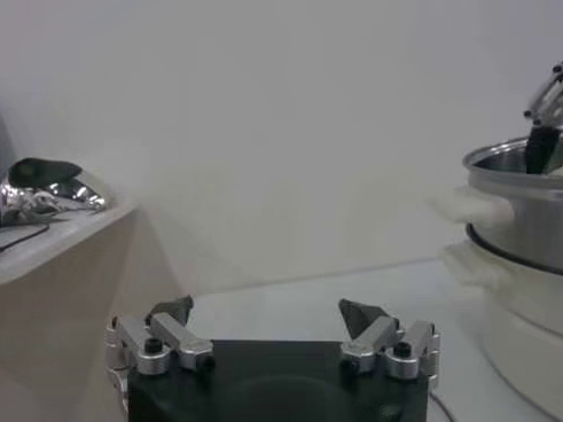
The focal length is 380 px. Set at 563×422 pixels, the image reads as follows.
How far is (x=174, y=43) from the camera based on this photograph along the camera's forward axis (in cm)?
61.9

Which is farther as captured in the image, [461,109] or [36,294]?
[36,294]

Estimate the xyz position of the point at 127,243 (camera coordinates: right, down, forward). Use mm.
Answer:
(-293, 62, 695)

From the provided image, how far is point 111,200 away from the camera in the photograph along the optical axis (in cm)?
64.8

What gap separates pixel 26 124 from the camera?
651 mm

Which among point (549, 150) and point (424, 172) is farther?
point (424, 172)

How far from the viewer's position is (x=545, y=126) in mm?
344

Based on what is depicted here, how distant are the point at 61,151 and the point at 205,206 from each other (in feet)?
0.94

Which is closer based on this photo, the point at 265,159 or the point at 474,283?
the point at 474,283

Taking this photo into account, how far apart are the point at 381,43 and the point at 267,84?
19.1cm

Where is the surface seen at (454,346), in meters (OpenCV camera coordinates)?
(0.202, 0.159, 0.455)

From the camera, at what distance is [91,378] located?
0.76m

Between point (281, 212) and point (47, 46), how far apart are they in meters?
0.50

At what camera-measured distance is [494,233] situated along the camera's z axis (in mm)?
334

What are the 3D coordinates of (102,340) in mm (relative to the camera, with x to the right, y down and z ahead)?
(-366, 263, 741)

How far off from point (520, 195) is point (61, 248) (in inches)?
19.16

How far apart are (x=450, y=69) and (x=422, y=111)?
75 mm

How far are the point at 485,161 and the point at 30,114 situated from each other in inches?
28.35

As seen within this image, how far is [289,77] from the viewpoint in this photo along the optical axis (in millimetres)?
627

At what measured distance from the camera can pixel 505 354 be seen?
36.5cm

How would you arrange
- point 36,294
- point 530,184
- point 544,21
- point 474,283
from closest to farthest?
point 530,184 < point 474,283 < point 544,21 < point 36,294

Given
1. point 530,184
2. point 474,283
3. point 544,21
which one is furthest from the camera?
point 544,21

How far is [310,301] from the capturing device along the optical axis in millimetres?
617
